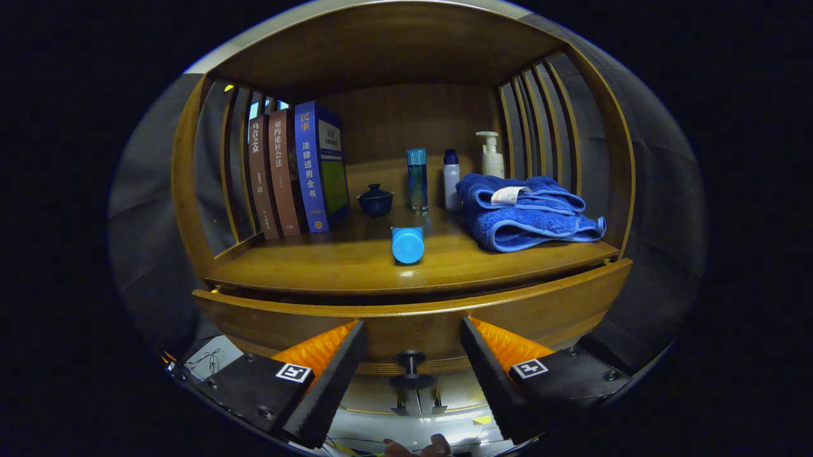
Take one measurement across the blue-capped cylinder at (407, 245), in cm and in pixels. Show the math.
Actual span ≈ 3.3 cm
Edges: (392, 246), (424, 245)
Apparent span = √((424 − 392)² + (246 − 245)²) = 32 px
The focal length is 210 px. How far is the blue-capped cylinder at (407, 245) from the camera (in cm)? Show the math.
Depth = focal length × actual span / apparent span = 210 × 3.3 / 32 = 21.7 cm
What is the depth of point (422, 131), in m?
0.465
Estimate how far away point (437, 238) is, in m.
0.279
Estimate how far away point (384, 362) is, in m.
0.138
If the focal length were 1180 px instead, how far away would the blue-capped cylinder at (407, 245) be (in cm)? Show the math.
Depth = focal length × actual span / apparent span = 1180 × 3.3 / 32 = 121.7 cm
